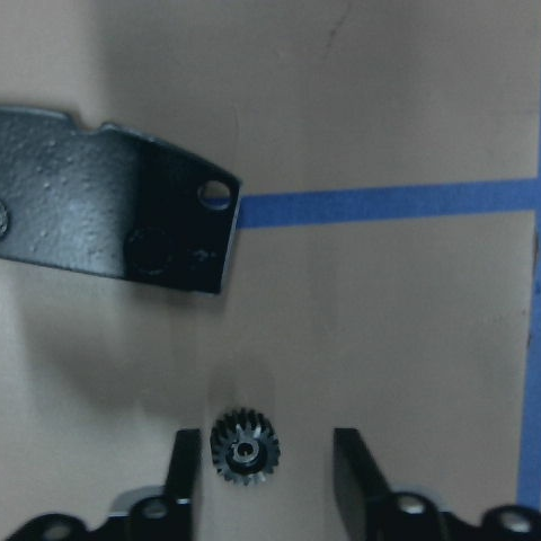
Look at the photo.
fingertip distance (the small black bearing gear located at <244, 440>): 1 cm
